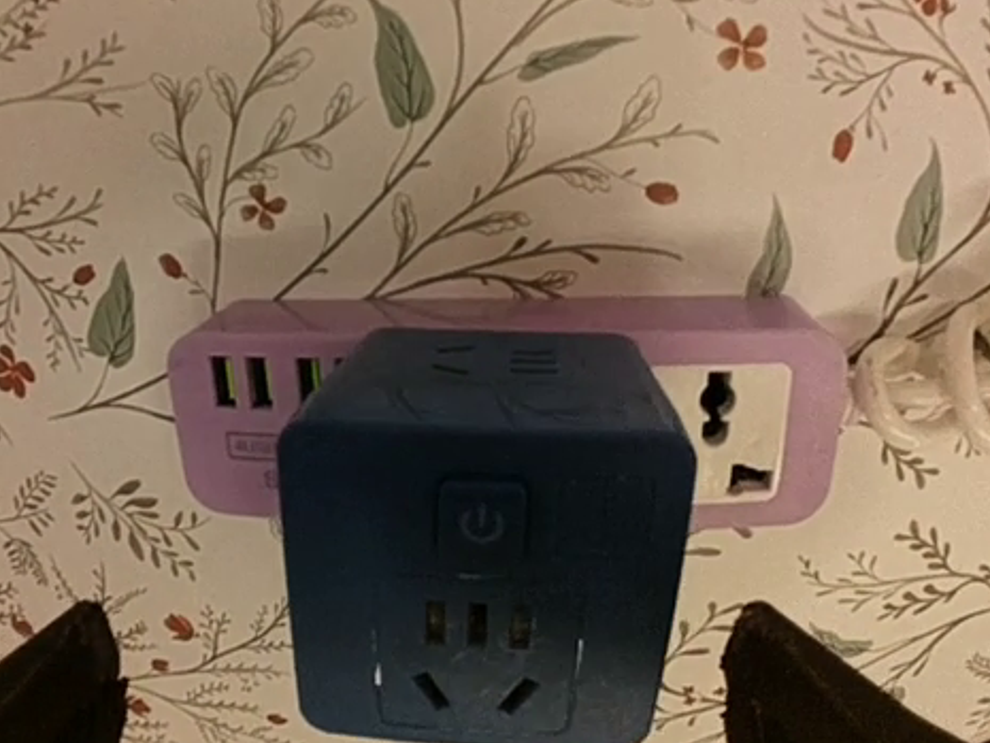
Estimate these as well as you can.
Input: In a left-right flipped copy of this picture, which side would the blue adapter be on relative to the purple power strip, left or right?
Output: left
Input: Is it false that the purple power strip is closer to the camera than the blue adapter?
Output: yes
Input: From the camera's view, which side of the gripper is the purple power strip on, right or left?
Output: left
